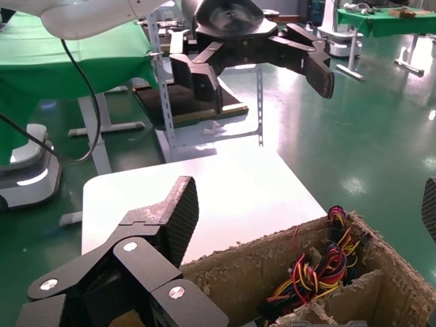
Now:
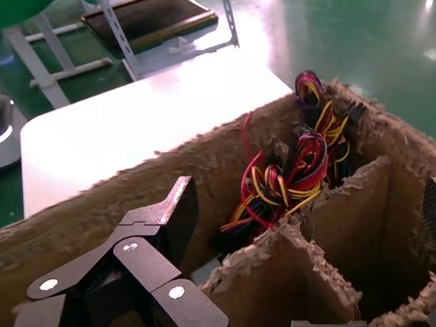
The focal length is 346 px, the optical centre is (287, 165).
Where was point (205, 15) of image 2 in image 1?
[238, 106]
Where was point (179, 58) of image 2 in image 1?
[210, 138]
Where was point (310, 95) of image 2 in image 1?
[337, 221]
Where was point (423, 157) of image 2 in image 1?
[403, 275]
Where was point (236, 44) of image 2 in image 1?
[260, 135]
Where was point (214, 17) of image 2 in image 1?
[246, 108]
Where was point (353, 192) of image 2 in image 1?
[357, 289]
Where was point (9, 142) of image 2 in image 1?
[41, 183]
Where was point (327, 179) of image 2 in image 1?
[342, 278]
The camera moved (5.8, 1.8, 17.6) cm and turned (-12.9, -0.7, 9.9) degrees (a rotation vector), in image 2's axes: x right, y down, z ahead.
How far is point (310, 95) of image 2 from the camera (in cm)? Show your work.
Match in image 1: (337, 221)
Lens distortion: small
Without the rotation = (337, 221) rotated by (12.9, 0.7, -9.9) degrees = (343, 133)
Shift in y = 133 - 95 = 38 px
Pixels from centre = 133 - 165 = -32 px
Depth = (focal length · move down - pixels from centre · move ahead) / shift = (346 · 1.8 - (-32) · 17.6) / 38 = (622.8 - (-563.2)) / 38 = 1186 / 38 = 31.2 cm
